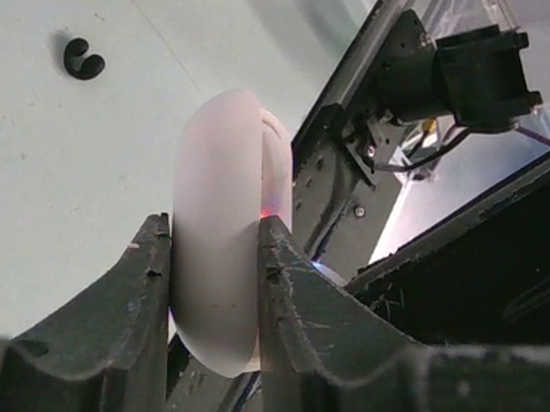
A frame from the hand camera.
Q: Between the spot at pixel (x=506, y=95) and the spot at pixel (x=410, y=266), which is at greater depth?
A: The spot at pixel (x=506, y=95)
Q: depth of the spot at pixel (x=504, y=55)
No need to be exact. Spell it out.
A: Fifty-one centimetres
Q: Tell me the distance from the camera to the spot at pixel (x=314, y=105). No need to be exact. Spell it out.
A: Fifty-six centimetres
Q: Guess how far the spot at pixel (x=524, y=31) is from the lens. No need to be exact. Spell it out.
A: Fifty centimetres
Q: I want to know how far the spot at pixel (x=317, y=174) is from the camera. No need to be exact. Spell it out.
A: Fifty-five centimetres
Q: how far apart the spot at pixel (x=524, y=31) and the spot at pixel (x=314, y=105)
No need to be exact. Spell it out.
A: Eighteen centimetres
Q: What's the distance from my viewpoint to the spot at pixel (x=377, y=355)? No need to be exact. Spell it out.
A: Eight centimetres
